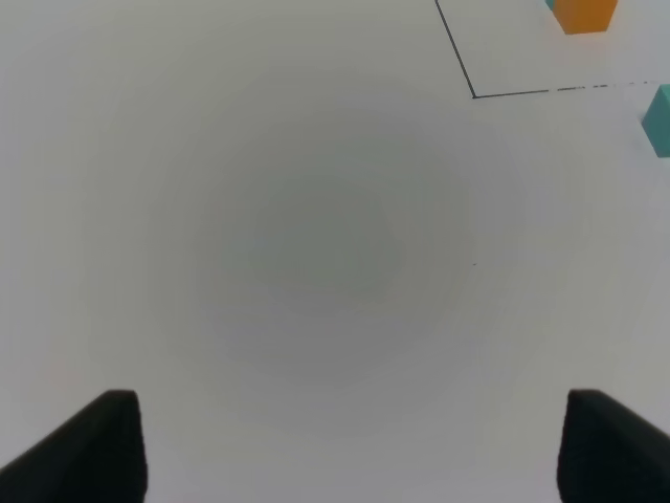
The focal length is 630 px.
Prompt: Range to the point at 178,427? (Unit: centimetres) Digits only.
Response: 35.6

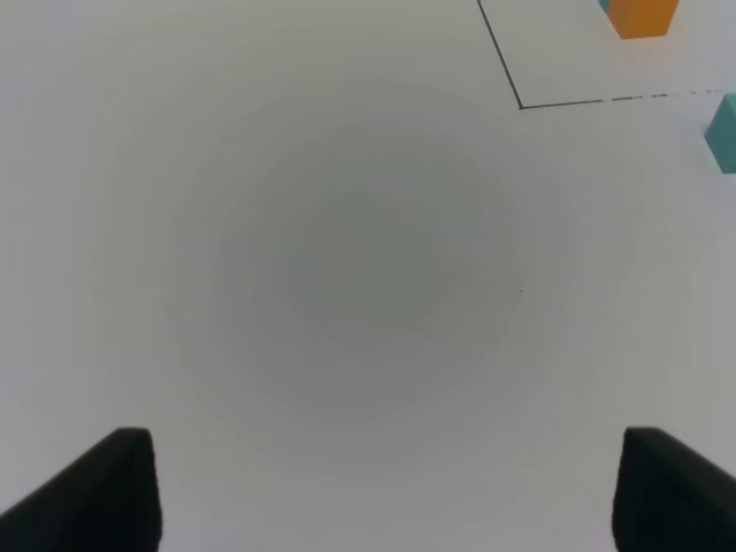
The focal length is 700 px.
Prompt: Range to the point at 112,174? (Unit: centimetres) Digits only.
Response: 48.3

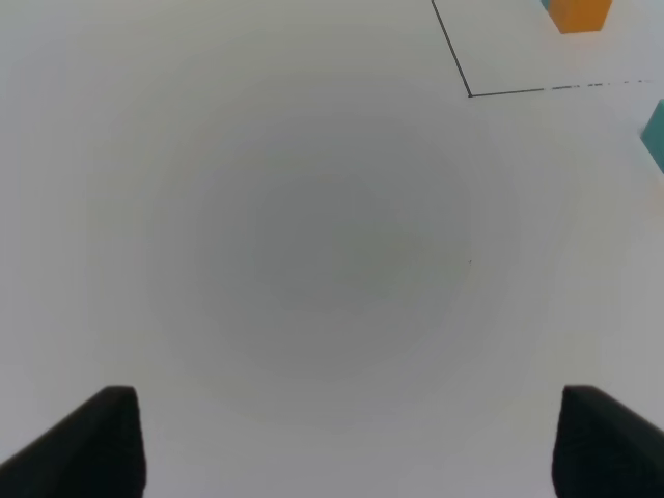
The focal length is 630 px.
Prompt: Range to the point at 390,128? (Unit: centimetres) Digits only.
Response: 51.1

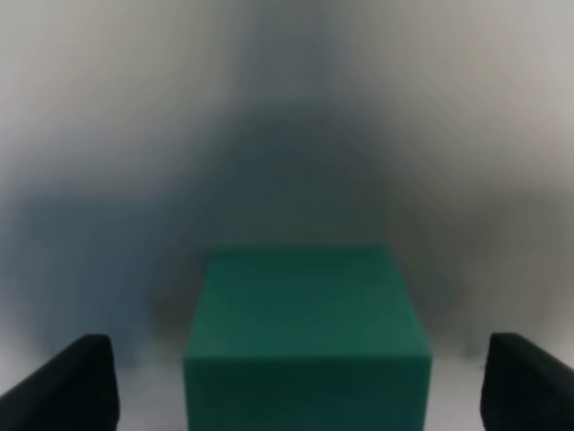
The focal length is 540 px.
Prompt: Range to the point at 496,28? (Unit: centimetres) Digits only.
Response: 13.1

